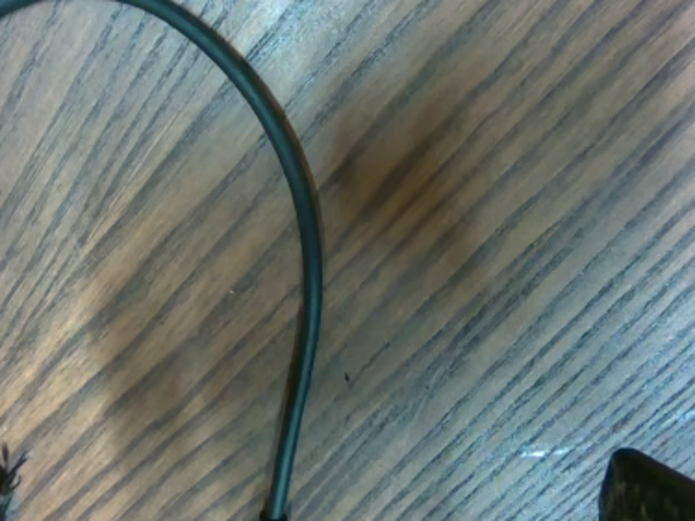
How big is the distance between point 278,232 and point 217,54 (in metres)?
0.037

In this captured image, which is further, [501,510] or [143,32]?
[501,510]

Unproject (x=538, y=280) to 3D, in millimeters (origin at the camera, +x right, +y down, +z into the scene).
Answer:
(38, 4, 124)

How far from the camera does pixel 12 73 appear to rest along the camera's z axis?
0.119 m

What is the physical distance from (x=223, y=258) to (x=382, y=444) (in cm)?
5.5

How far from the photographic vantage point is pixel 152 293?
13.0 centimetres

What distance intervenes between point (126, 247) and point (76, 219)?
12mm

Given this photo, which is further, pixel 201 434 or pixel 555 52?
pixel 201 434

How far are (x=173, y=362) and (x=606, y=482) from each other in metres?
0.090

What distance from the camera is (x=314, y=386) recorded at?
0.134 meters

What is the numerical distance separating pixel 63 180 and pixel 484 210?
8.8cm

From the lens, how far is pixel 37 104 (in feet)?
0.394

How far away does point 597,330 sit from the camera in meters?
0.126

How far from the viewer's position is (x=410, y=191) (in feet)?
0.396

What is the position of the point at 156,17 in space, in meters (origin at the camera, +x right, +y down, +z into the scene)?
(-0.037, -0.047, 0.114)

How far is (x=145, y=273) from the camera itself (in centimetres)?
12.9

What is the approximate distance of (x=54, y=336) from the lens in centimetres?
13.5

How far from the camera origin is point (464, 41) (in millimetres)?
112

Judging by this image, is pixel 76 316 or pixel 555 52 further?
pixel 76 316

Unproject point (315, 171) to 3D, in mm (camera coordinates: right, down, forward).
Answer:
(-7, -18, 121)

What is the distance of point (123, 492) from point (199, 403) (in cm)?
3.3
